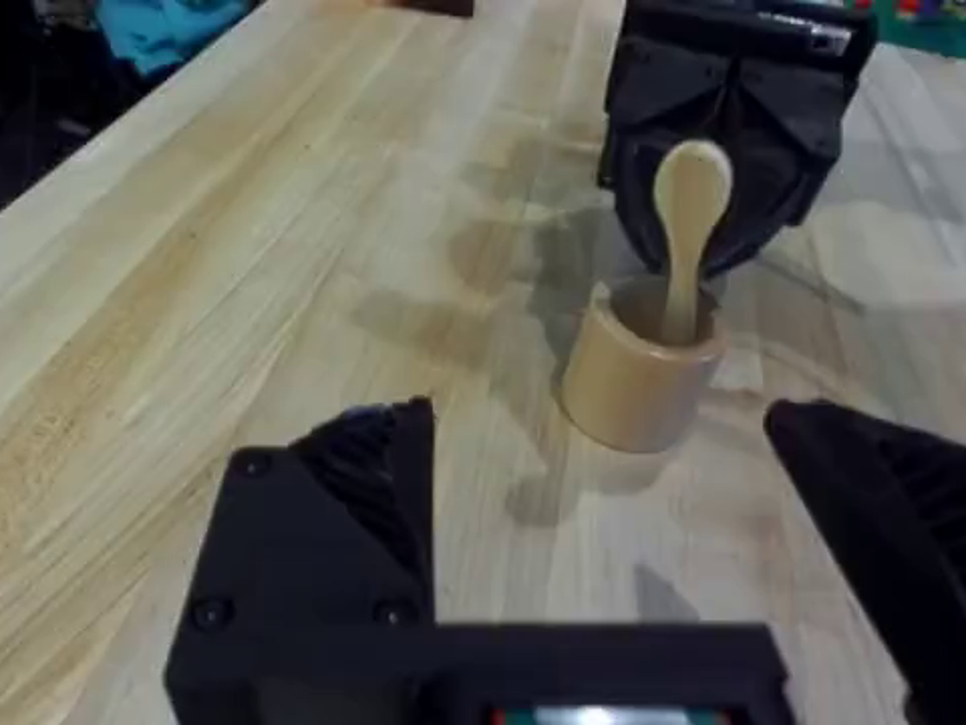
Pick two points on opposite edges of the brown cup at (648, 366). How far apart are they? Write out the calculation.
Physical size ≈ 5.6 cm
Opposite edges: (575, 342), (707, 386)
Size in pixels = √((707 - 575)² + (386 - 342)²) = 139 px
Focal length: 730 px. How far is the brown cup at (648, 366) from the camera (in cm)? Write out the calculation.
Distance = focal length × physical size / size in pixels = 730 × 5.6 / 139 = 29.4 cm
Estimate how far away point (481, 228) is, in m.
0.433
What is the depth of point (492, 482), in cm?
30.2
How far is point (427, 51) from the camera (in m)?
0.613
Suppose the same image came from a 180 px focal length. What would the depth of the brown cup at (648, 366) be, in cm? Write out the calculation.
Distance = focal length × physical size / size in pixels = 180 × 5.6 / 139 = 7.3 cm
